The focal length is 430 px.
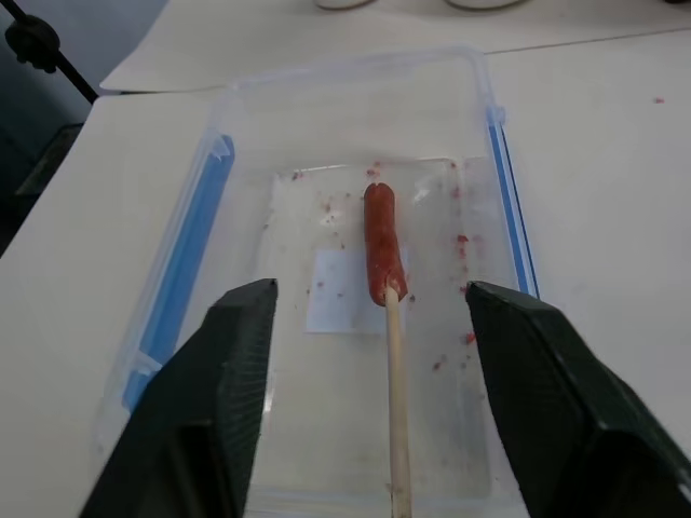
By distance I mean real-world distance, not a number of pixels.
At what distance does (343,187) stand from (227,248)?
0.086 metres

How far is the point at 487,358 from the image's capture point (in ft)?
0.293

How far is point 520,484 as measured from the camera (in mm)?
72

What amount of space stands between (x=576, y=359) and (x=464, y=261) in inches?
6.41

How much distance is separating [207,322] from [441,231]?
0.603 feet

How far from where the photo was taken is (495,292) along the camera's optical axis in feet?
0.289

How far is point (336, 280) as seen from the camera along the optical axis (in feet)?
0.807

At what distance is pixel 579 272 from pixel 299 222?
161 millimetres

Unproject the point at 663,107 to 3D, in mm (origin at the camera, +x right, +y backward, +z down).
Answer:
(196, -252, -94)

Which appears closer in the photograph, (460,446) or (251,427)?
(251,427)

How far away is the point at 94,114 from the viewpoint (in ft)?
1.381

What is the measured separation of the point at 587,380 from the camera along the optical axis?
61 millimetres

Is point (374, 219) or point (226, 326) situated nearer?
point (226, 326)

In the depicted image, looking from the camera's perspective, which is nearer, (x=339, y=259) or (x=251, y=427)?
(x=251, y=427)

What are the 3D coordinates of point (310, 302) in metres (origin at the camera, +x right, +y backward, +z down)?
(-0.018, -0.240, 0.023)

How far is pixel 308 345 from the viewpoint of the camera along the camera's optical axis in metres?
0.225

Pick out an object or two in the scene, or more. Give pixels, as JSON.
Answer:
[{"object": "wooden skewer", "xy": [396, 399]}]

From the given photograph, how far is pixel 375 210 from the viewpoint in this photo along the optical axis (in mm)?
237
